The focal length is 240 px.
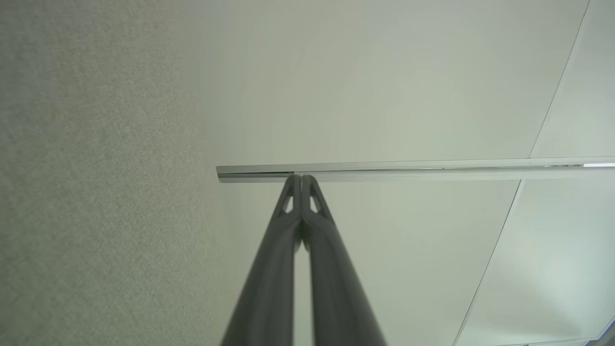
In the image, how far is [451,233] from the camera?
0.832 metres

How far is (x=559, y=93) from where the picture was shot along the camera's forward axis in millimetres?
632

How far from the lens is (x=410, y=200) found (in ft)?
2.570

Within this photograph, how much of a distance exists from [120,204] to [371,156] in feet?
2.094

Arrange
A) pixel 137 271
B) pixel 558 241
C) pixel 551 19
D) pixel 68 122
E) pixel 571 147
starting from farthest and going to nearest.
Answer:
pixel 558 241, pixel 571 147, pixel 551 19, pixel 137 271, pixel 68 122

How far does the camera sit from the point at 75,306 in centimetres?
14.6

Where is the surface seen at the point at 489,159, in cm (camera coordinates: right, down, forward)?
(55.7, -1.7, 71.8)

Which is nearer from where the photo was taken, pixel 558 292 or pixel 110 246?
pixel 110 246

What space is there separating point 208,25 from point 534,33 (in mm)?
820

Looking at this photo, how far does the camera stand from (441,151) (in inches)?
28.00

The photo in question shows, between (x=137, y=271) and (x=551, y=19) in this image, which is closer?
(x=137, y=271)

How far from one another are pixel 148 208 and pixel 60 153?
0.092 meters

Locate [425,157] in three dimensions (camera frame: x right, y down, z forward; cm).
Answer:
(35.7, -2.3, 72.0)

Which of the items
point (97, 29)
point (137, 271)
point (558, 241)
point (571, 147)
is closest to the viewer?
point (97, 29)

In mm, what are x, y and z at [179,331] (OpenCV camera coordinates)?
(-145, 187, 257)

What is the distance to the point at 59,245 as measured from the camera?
13.8 cm

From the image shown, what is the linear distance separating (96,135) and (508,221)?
1052 mm

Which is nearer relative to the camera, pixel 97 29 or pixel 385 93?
pixel 97 29

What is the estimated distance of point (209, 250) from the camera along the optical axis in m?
0.340

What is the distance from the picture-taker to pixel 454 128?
680mm

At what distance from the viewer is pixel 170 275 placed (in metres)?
0.245

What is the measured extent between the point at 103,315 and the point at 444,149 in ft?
2.617

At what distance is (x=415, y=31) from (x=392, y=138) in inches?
11.01
